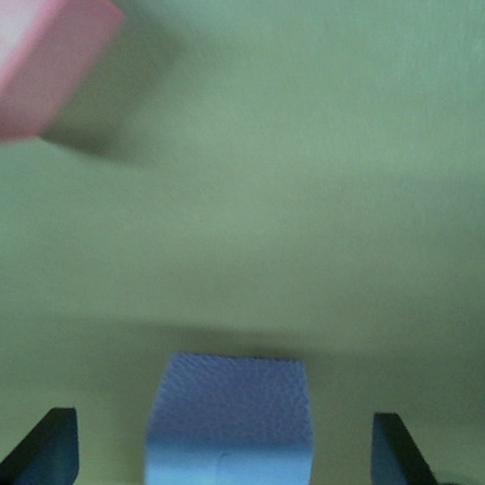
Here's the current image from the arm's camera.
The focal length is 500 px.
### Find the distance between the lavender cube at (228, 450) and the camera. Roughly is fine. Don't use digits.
seven inches

